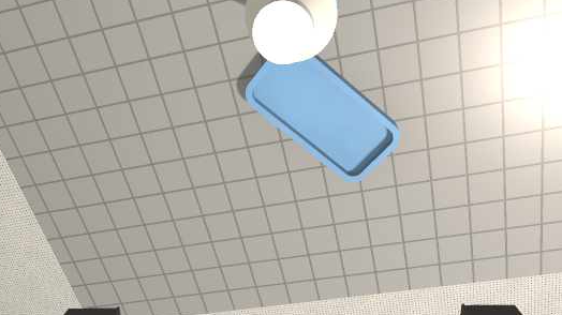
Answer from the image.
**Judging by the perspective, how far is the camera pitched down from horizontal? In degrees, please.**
About 65°.

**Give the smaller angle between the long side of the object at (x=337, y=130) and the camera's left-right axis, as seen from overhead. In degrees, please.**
About 39°.

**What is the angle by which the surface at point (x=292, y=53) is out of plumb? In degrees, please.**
About 90°.

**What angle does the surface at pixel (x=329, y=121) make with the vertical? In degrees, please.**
About 90°.

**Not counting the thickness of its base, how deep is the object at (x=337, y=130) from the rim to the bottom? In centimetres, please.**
About 0.9 centimetres.

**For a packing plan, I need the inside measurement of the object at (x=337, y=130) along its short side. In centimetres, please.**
About 5.4 centimetres.

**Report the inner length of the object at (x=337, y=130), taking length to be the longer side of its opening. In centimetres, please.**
About 11.9 centimetres.

